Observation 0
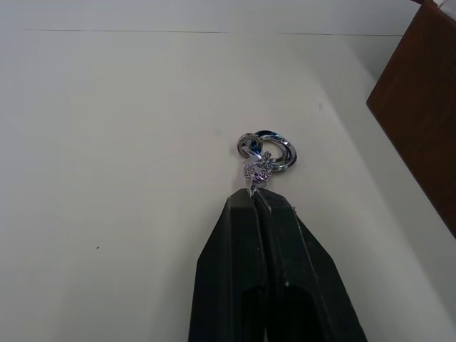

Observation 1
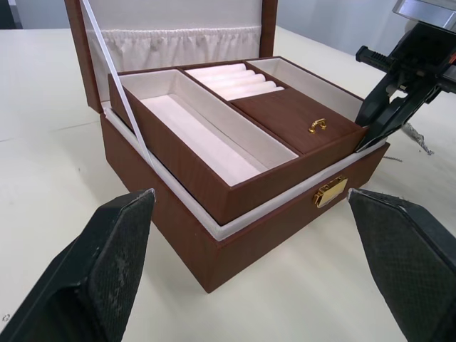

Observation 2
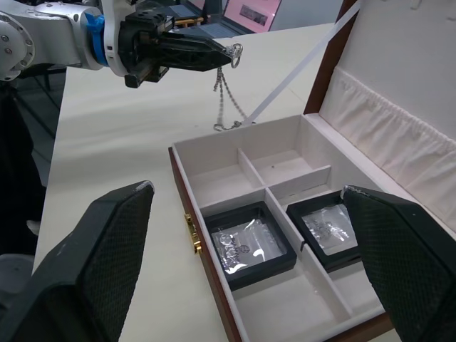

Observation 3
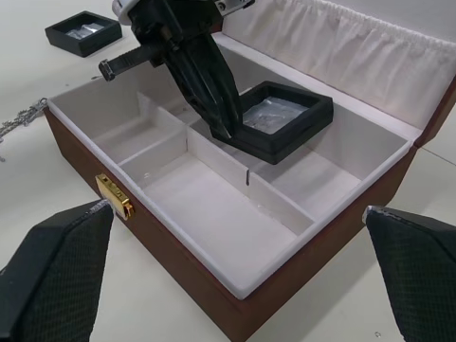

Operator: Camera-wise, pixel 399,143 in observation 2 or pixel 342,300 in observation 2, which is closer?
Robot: Pixel 342,300 in observation 2.
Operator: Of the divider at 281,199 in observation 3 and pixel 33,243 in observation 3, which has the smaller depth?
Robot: Pixel 33,243 in observation 3.
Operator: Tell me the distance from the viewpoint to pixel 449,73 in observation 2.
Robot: 20.9 centimeters.
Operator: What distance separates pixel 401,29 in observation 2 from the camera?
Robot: 23.9 centimeters.
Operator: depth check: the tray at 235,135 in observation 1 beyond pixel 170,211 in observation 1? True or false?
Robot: True.
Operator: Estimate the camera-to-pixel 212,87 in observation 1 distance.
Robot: 26.5 centimeters.
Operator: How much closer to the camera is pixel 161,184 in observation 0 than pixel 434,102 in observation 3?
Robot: 14.5 centimeters.
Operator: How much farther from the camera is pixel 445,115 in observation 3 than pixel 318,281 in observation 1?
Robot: 5.0 centimeters.
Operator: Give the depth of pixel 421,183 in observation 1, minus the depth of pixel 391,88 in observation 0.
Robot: 18.7 centimeters.
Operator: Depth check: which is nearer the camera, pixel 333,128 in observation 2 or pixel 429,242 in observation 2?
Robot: Pixel 429,242 in observation 2.
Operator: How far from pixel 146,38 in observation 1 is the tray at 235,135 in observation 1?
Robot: 13.3 centimeters.
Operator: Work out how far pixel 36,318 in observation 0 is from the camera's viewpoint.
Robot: 8.0 centimeters.
